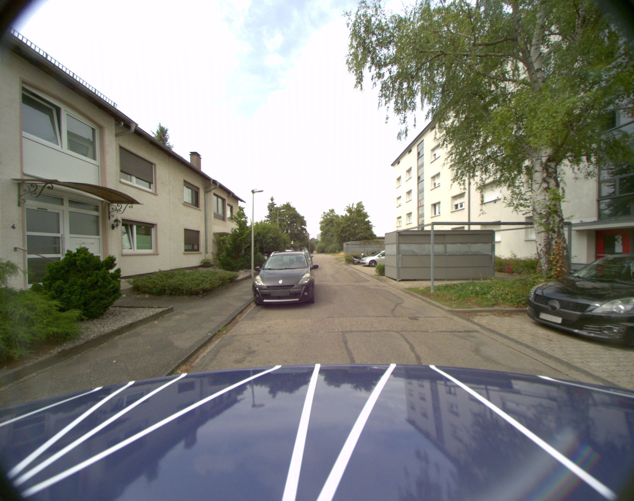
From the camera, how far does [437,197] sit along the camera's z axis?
2151 cm

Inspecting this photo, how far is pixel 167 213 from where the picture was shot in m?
11.1

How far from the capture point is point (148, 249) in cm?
1021

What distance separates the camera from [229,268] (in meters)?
11.9

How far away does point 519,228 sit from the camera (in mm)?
7006

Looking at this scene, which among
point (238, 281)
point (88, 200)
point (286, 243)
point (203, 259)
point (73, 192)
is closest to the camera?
point (73, 192)

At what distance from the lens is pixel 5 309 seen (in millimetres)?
2835

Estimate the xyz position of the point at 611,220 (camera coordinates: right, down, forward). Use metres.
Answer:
(12.89, -1.44, 9.80)

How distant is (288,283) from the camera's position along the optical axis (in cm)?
561

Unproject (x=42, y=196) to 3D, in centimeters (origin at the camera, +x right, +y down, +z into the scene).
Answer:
(-685, -140, 553)

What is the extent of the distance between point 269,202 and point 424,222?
32756 millimetres

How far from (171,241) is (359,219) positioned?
22.6 meters

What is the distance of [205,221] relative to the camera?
48.8 ft

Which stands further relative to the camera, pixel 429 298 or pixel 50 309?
pixel 429 298

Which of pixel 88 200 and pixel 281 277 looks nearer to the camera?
pixel 281 277

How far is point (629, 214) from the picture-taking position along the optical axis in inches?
389

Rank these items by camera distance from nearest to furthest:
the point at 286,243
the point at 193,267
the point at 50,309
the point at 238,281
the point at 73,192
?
the point at 50,309, the point at 73,192, the point at 238,281, the point at 193,267, the point at 286,243

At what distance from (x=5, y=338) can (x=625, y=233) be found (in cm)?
1705

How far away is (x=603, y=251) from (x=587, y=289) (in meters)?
9.35

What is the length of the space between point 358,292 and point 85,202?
9.17 meters

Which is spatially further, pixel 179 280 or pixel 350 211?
pixel 350 211

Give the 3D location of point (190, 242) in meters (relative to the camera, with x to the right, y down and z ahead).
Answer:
(-7.52, -0.62, 13.14)

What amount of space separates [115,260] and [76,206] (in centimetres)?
189
